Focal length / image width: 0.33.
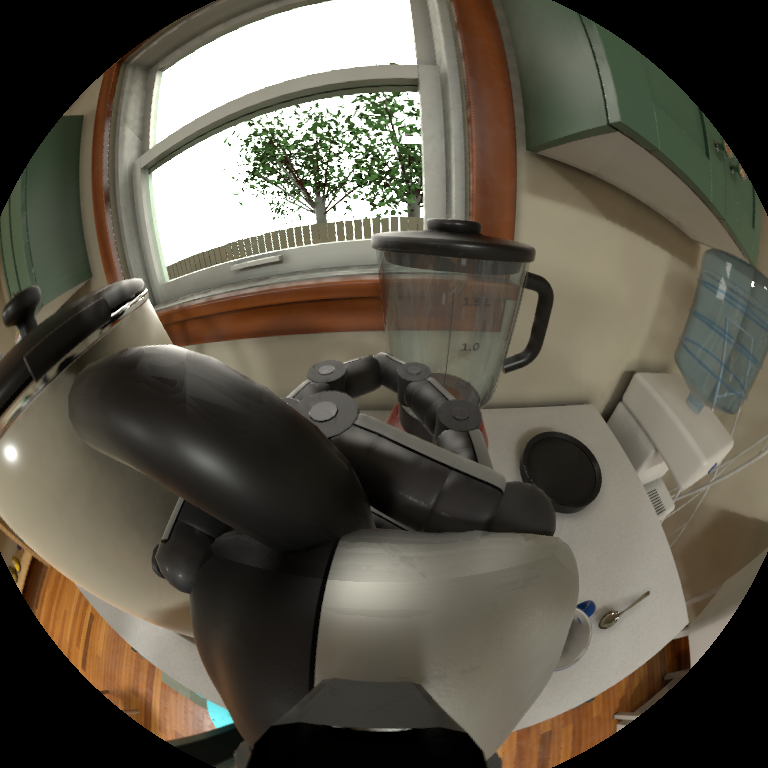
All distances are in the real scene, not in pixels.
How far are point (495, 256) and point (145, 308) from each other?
18.7cm

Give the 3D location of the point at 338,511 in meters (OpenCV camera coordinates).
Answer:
(-0.007, 0.020, 0.036)

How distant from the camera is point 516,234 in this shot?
1.083ft

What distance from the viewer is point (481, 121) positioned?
206mm

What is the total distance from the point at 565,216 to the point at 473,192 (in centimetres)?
18.5

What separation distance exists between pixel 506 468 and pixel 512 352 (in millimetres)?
230

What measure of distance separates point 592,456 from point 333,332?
0.570 m

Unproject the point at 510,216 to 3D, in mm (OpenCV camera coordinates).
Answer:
(197, -261, 298)

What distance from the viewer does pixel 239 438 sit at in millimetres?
27

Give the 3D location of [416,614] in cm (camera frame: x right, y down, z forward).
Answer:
(0.4, 2.7, 2.1)

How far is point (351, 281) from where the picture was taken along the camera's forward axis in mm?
360

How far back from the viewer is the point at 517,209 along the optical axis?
0.995ft

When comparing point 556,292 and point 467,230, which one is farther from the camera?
point 556,292

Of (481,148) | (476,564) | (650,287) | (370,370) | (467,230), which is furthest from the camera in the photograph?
(650,287)

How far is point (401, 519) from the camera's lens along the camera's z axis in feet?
0.150

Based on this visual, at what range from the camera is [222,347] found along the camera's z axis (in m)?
0.484

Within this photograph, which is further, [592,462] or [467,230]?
[592,462]

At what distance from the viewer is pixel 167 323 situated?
398 mm

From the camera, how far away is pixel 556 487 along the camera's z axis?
34.3cm

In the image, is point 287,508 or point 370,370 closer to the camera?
point 287,508

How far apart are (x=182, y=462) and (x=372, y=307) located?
1.347 feet

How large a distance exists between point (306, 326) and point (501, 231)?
37.0 cm

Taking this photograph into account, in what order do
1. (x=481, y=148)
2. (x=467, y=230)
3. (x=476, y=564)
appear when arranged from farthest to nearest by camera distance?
(x=481, y=148) → (x=467, y=230) → (x=476, y=564)
